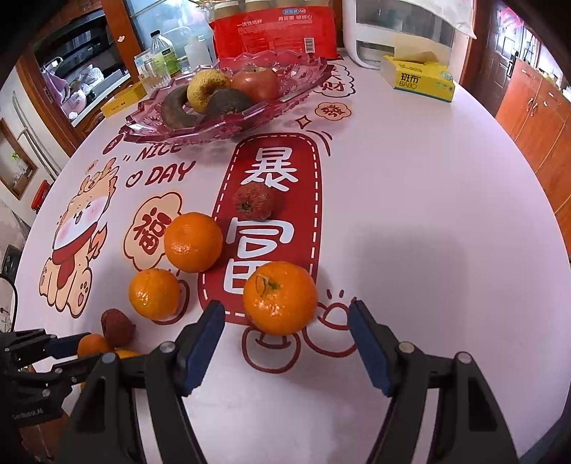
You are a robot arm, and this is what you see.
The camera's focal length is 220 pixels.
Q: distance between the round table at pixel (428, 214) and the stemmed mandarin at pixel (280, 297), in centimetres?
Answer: 15.3cm or so.
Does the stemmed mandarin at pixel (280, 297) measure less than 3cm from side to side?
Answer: no
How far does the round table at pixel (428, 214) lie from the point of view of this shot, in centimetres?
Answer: I'd estimate 16.6cm.
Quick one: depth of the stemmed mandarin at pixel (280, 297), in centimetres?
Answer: The depth is 11.3cm.
